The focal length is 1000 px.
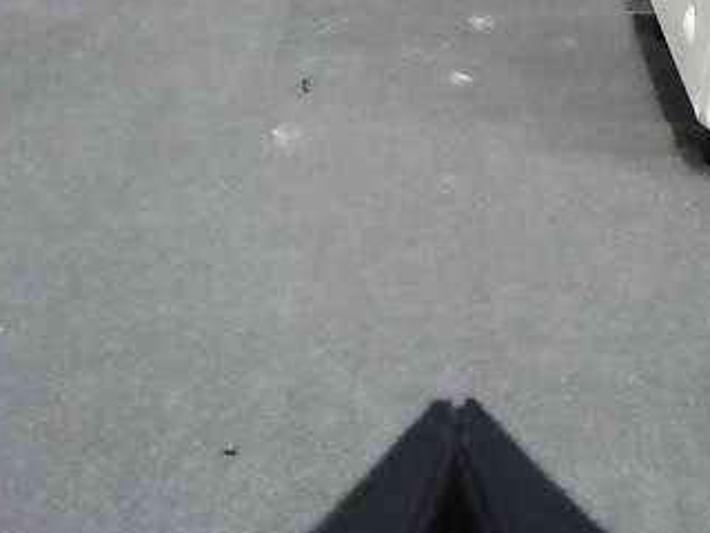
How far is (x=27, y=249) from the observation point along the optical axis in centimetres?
37.0

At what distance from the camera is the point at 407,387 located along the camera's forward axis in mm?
306

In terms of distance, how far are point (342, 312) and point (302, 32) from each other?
0.784 feet

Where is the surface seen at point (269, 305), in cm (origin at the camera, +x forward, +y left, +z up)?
(34.1, 2.8, -1.3)

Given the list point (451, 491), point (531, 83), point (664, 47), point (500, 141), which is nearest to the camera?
point (451, 491)

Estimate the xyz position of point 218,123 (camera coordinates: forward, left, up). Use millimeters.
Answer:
(448, 59, 63)

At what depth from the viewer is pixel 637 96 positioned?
0.466m

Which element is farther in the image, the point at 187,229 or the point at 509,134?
the point at 509,134

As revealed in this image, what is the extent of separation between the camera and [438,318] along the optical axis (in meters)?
0.333

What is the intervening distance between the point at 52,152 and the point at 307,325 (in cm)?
15.9

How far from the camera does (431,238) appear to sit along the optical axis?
0.372m

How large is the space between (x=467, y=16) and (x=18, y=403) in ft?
1.114

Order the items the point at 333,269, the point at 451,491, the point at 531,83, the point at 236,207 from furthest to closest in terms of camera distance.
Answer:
the point at 531,83 → the point at 236,207 → the point at 333,269 → the point at 451,491

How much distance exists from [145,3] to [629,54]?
26.4cm

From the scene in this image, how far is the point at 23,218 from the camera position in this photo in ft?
1.267

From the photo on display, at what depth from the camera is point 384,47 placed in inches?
20.25

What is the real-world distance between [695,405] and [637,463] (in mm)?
33

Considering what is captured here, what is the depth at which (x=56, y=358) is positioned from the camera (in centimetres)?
32.1

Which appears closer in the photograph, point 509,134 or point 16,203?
point 16,203

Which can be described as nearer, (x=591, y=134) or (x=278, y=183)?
(x=278, y=183)

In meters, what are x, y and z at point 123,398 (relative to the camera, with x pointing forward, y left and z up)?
(0.306, 0.067, -0.039)

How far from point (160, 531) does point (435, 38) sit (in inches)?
13.10

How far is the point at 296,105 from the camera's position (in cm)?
46.2
